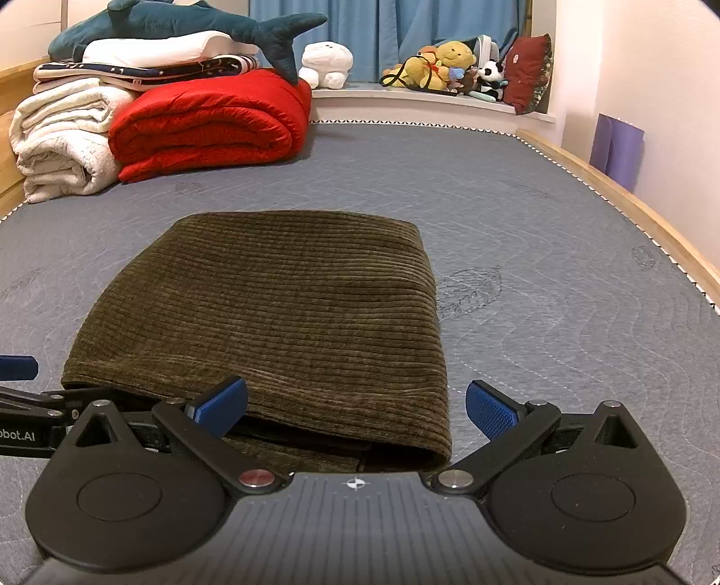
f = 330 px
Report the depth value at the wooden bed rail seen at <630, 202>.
Roughly 61.1 cm

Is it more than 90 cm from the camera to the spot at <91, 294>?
No

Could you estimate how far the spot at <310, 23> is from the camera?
Roughly 67.0 cm

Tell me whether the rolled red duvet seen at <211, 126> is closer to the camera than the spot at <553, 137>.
Yes

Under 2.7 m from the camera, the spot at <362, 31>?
Yes

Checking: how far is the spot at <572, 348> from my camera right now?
Roughly 33.0 cm

